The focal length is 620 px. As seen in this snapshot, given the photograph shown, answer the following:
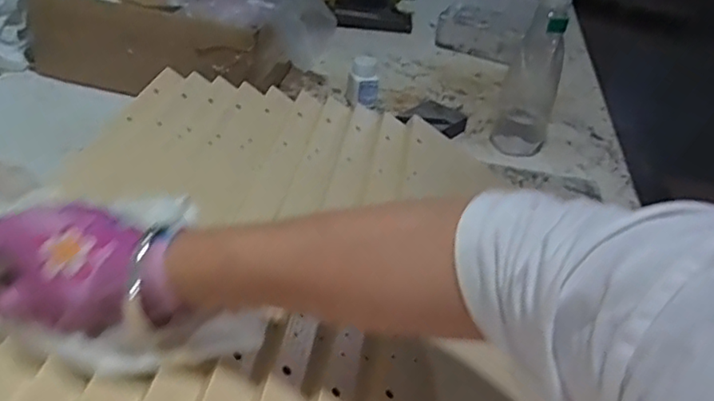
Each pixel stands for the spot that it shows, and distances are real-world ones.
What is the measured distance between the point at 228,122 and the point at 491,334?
39.0 centimetres

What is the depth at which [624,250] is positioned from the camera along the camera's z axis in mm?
252

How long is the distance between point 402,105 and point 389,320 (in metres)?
0.668

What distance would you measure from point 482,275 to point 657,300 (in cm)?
9.3

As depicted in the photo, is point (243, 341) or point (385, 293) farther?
point (243, 341)

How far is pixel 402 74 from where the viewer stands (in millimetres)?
1102

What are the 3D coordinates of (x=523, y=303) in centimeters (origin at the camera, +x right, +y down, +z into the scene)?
(7.7, 4.7, 28.4)

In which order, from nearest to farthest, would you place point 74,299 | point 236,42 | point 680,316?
1. point 680,316
2. point 74,299
3. point 236,42

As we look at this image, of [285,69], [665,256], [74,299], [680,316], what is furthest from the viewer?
[285,69]

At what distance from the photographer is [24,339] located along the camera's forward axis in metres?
0.364

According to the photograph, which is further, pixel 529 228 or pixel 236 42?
pixel 236 42

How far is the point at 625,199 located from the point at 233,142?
1.730 feet

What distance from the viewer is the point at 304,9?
3.057 feet

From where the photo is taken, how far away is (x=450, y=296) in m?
0.329

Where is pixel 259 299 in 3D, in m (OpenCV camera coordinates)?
(-0.055, 0.056, 0.348)

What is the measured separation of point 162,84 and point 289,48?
0.271 metres

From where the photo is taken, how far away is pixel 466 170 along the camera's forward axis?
0.626 metres

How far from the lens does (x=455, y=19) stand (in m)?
1.162

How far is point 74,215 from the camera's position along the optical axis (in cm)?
36.5

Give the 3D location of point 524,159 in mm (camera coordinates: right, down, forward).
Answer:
(235, -58, 866)

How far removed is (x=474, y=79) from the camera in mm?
1104

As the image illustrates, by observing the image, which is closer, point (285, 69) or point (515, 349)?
point (515, 349)

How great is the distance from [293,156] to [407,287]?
11.13 inches
